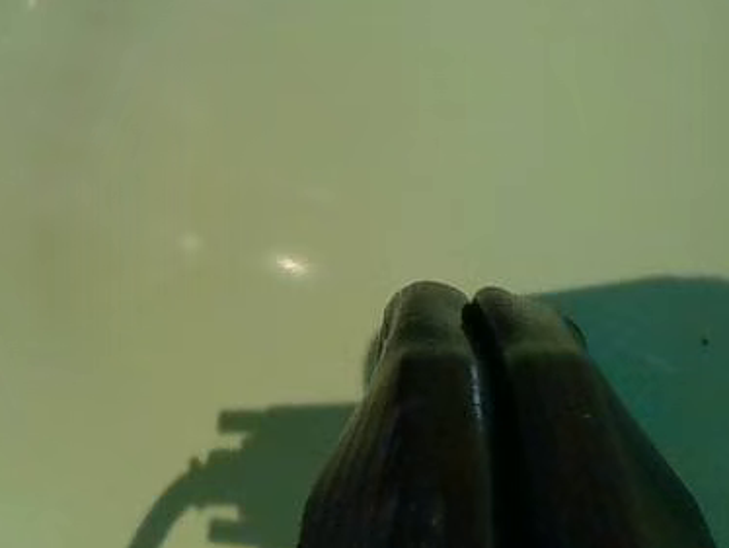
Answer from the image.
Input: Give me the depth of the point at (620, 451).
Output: ~65 mm
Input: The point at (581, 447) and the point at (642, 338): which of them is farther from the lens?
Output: The point at (642, 338)
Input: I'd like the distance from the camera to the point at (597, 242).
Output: ~112 mm
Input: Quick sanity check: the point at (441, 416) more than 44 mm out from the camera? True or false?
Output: True
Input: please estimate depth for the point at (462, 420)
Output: ~68 mm
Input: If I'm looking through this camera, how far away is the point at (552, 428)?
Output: ~66 mm
